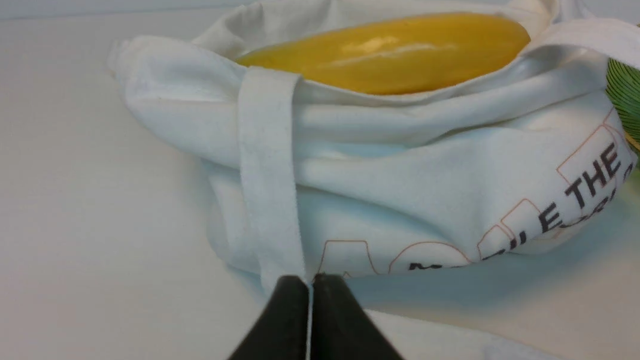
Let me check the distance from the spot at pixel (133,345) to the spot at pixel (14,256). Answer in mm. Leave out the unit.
100
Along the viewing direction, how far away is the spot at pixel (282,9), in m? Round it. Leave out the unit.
0.33
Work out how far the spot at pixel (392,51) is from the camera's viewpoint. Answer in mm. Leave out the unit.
247
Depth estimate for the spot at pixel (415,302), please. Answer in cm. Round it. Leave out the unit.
28
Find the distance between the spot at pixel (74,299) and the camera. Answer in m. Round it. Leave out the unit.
0.28
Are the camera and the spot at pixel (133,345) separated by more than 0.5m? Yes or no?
No
